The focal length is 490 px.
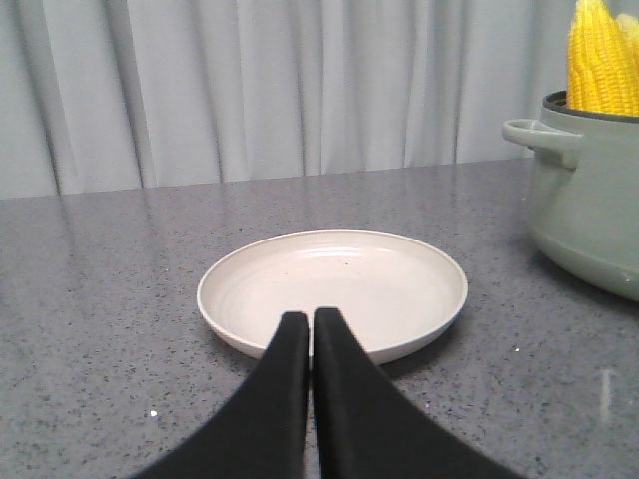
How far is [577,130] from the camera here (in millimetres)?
348

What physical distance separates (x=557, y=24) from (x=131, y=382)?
75.5 cm

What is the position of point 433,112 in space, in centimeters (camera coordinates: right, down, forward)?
(19.2, -16.6, 75.9)

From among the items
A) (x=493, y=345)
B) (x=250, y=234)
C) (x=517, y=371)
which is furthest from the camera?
(x=250, y=234)

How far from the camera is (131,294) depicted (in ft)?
1.403

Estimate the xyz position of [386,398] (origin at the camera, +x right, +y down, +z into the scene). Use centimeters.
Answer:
(1.3, 2.8, 8.0)

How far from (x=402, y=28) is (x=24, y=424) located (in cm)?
65.7

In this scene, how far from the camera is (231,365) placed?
1.057 ft

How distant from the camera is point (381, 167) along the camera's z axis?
0.791m

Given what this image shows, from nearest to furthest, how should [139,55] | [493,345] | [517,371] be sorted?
1. [517,371]
2. [493,345]
3. [139,55]

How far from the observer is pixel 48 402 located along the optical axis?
0.985ft

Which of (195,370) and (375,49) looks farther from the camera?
(375,49)

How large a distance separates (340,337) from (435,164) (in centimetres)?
73.2

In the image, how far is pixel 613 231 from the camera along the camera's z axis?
13.11 inches

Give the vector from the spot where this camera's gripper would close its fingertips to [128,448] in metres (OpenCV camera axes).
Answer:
(-0.094, 0.089, 0.141)

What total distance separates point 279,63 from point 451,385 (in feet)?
1.807

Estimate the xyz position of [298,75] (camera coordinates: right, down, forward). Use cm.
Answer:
(-1.4, -21.6, 73.7)

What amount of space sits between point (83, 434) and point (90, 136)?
55.0cm

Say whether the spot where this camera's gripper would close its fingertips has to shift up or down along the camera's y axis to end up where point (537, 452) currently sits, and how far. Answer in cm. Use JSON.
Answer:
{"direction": "down", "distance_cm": 8.2}

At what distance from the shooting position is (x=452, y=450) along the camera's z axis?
0.065m

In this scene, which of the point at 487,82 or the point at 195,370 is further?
the point at 487,82

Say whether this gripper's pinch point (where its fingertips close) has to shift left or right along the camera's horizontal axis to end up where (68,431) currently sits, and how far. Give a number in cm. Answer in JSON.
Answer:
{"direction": "left", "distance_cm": 13.2}

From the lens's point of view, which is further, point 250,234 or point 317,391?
point 250,234

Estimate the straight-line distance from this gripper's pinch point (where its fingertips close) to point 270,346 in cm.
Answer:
2.5

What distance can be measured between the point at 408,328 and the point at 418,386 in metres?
0.053

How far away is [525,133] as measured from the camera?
14.17 inches

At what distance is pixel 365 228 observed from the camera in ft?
1.775
